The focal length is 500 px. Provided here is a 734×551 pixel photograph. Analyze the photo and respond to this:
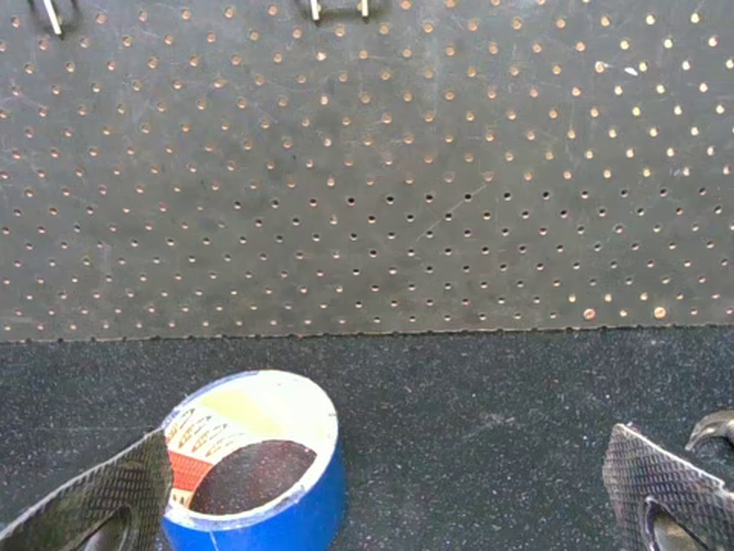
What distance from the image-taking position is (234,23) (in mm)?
299

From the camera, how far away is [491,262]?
0.347m

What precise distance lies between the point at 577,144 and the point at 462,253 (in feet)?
0.331

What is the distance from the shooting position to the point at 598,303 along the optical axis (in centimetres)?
35.4

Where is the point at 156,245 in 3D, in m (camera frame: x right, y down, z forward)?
(-0.148, -0.021, 0.360)

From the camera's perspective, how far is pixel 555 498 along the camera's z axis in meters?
0.248

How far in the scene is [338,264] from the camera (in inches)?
13.99

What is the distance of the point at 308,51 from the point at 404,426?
0.231 metres

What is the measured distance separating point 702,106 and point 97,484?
0.357 metres

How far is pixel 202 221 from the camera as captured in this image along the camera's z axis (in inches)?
13.79

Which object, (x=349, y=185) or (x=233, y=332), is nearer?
(x=349, y=185)

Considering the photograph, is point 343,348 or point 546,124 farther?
point 343,348

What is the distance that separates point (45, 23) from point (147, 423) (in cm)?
24.8

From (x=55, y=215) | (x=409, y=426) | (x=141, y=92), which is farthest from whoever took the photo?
(x=55, y=215)

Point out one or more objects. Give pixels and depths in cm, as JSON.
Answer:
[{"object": "tape roll", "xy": [254, 458], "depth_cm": 28.2}]

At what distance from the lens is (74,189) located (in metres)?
0.347

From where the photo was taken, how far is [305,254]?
13.95 inches

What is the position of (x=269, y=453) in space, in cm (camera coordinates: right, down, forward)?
(-5.5, 10.1, 28.4)
